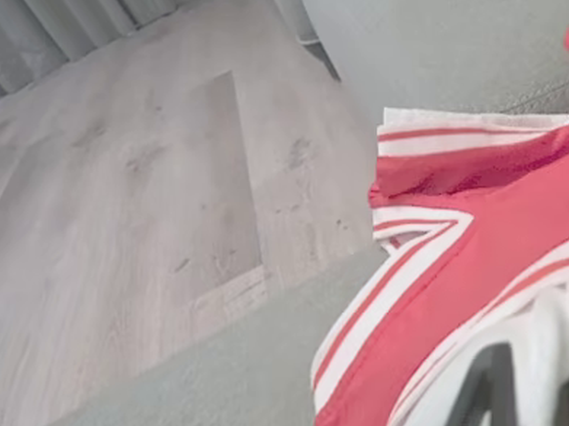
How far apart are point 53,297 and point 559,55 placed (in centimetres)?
124.1

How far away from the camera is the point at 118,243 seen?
1.618 meters

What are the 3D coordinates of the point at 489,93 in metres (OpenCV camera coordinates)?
(0.150, -0.092, 0.532)

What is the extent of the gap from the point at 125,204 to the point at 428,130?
4.866 ft

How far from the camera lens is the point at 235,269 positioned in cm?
127.1

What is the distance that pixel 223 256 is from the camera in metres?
1.338

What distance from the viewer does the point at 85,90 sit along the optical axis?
2.991 meters

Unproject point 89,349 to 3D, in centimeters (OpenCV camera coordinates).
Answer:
(-30.6, 22.9, 130.6)

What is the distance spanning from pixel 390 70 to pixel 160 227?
96.1 cm

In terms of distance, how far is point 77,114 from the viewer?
272.7 cm

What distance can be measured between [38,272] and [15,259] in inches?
6.82

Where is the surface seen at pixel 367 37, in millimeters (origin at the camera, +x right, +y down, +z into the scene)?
(89, -186, 792)

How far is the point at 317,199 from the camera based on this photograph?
133.1 cm

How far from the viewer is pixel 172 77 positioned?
2561 mm

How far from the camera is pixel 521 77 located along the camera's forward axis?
52.3 cm

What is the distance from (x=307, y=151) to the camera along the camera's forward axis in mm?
1528

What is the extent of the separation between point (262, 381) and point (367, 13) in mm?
592
